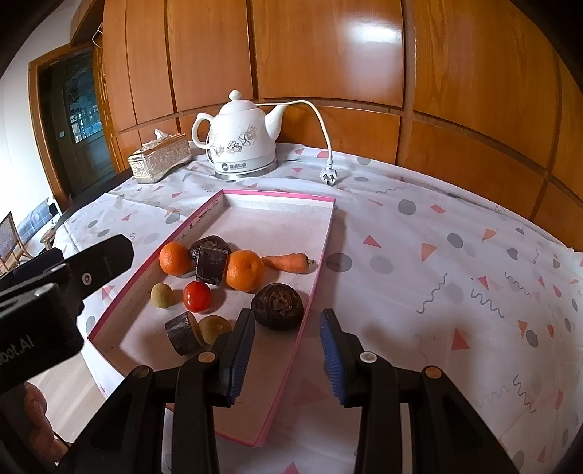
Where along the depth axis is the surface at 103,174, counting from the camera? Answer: About 2.842 m from the camera.
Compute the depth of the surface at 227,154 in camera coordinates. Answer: Estimated at 0.418 m.
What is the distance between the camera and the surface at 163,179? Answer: Roughly 0.536 m.
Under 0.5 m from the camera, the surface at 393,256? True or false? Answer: true
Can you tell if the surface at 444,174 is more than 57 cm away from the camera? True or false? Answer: false
